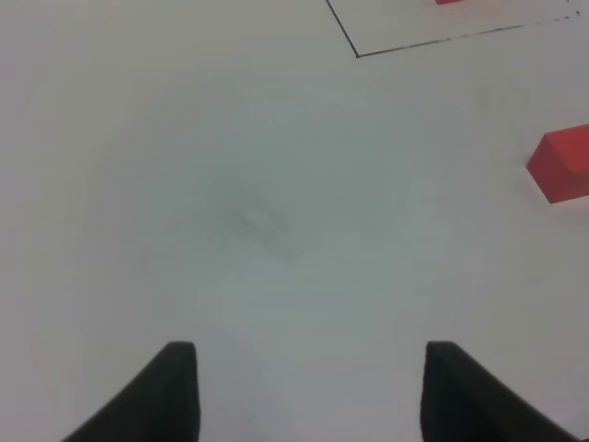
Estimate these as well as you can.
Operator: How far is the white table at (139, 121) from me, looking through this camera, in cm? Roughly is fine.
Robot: 48 cm
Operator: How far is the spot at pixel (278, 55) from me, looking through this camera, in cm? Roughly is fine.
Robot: 53 cm
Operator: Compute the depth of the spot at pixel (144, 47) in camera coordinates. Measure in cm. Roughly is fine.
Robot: 53 cm
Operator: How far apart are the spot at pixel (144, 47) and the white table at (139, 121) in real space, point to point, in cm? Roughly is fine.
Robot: 10 cm
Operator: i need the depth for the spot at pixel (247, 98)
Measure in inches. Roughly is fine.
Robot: 20 in
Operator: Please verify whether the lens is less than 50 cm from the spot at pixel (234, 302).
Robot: Yes
